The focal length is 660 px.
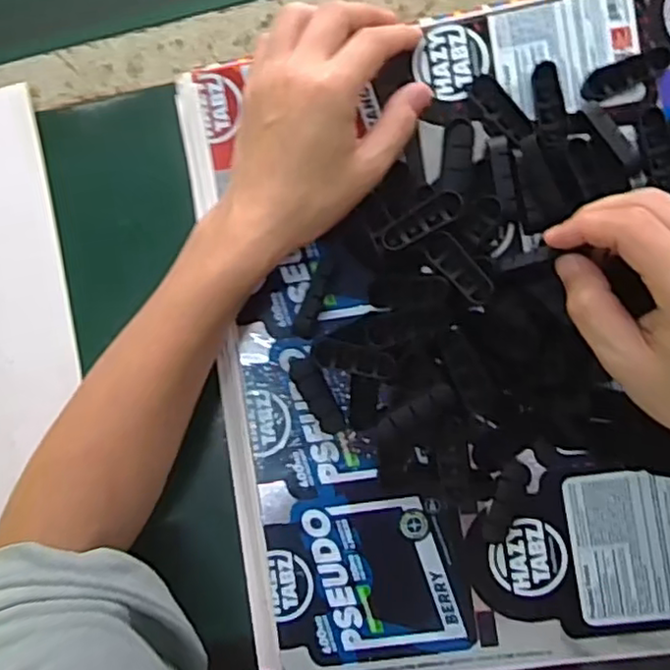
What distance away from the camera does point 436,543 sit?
0.389 m

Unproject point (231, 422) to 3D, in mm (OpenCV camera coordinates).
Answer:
(-64, 55, 413)

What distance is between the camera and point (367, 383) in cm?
38.9

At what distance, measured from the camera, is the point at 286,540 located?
399mm

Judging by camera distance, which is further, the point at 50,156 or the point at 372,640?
the point at 50,156

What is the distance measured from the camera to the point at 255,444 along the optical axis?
403 millimetres

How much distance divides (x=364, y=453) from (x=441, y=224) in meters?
0.140

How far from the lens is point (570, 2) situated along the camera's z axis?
37.8 centimetres

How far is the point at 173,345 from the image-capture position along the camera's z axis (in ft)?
1.152

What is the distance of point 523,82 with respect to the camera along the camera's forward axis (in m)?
0.383

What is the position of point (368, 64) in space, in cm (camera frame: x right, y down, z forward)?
(1.8, -14.2, 34.8)

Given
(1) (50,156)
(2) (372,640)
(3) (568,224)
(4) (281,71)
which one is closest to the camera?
(3) (568,224)

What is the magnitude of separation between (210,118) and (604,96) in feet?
0.749

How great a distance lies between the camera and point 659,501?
373 millimetres

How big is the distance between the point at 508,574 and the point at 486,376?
0.118 metres

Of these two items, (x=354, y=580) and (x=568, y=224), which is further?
(x=354, y=580)

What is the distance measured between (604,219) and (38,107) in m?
0.350

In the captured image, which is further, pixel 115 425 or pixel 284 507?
pixel 284 507

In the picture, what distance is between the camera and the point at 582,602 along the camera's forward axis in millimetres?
377

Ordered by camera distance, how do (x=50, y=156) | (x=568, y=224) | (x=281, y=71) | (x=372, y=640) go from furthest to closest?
1. (x=50, y=156)
2. (x=372, y=640)
3. (x=281, y=71)
4. (x=568, y=224)

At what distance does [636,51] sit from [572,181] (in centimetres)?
9.1

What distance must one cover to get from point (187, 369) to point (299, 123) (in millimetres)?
146

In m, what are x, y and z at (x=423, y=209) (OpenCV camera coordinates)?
(0.049, -0.069, 0.366)
